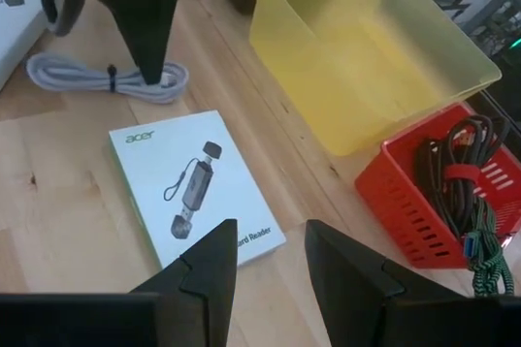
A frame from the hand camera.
Would nudging the camera rightward bring the white box at pixel <165, 146> closer to the middle of the view?
no
If you cut the picture in two and binned the half without the part of the white box at pixel <165, 146>, which half, right or left, did you bin?
right
